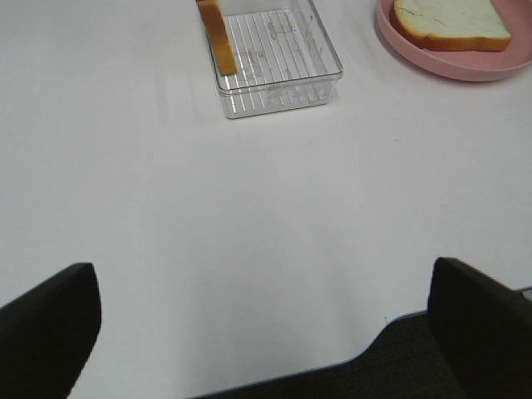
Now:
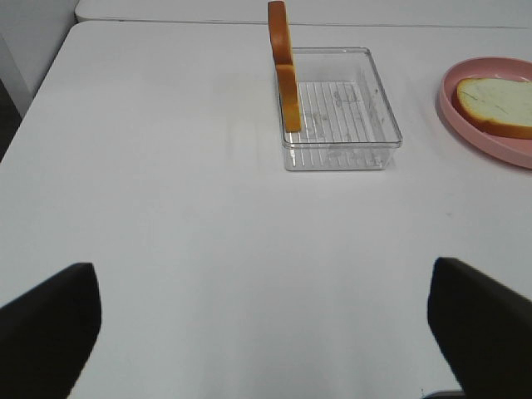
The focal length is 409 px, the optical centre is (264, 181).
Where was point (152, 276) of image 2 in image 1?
[99, 256]
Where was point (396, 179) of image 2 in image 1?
[342, 112]
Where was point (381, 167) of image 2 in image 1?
[325, 101]
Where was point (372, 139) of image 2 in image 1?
[313, 71]
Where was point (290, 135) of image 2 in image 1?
[226, 78]
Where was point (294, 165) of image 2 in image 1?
[235, 112]
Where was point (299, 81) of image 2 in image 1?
[228, 16]
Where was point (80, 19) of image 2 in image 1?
out of view
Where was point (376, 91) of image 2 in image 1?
[311, 17]
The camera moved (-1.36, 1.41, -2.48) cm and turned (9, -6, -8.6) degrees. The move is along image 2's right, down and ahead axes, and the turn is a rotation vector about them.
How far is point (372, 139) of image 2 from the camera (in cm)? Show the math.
In image 1: (313, 71)
Lens distortion: small
Without the rotation = (313, 71) rotated by (-9, 6, 8.6) degrees = (366, 148)
Disparity in y = 148 - 139 = 9 px, too small to triangulate
Depth by eye ≈ 52.2 cm
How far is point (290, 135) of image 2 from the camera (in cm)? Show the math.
In image 1: (226, 78)
Lens distortion: small
Without the rotation = (226, 78) rotated by (-9, 6, 8.6) degrees = (280, 143)
Disparity in x = 280 - 290 = -10 px
Pixels from centre = 280 - 264 = 16 px
Depth = (focal length × move right - pixels from centre × move ahead) / disparity = (409 × (-1.36) - 16 × (-2.48)) / (-10) = (-556.24 - (-39.68)) / (-10) = -516.56 / (-10) = 51.7 cm
